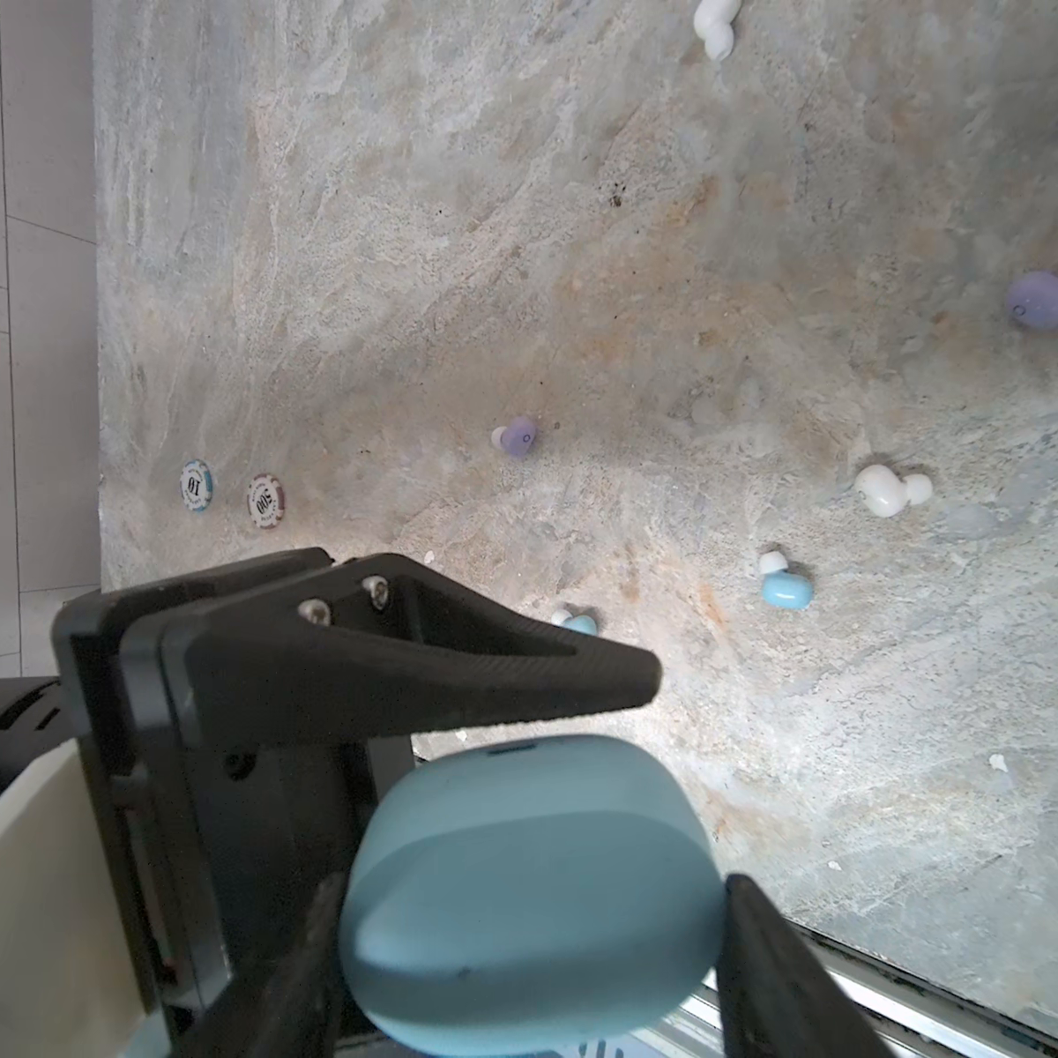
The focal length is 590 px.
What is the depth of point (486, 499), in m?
0.361
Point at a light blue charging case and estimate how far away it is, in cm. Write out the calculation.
Pixel: (530, 881)
Opposite edges: (339, 926), (715, 867)
Size in pixels = √((715 - 339)² + (926 - 867)²) = 381 px
Actual size ≈ 5.5 cm
Depth = focal length · actual size / size in pixels = 590 · 5.5 / 381 = 8.5 cm
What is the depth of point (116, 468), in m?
0.570
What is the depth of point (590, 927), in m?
0.084
